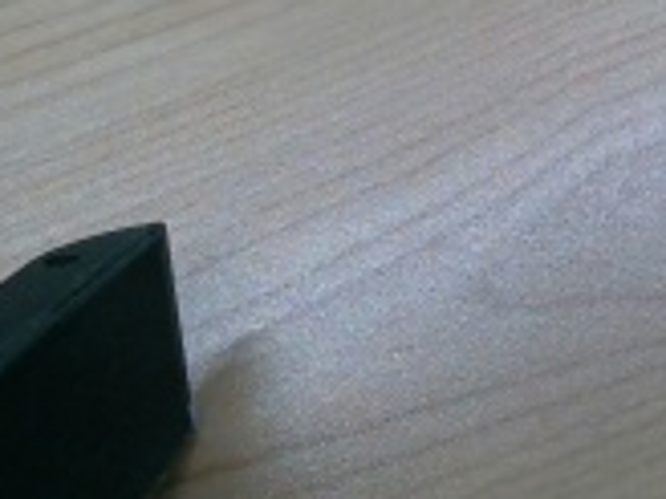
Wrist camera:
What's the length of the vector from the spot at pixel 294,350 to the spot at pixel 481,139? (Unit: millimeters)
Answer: 35
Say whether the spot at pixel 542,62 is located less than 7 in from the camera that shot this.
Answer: yep
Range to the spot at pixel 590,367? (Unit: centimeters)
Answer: 9.8
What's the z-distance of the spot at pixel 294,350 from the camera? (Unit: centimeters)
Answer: 10.5
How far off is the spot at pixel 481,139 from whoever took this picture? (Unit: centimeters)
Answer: 11.2
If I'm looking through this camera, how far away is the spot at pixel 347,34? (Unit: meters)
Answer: 0.122
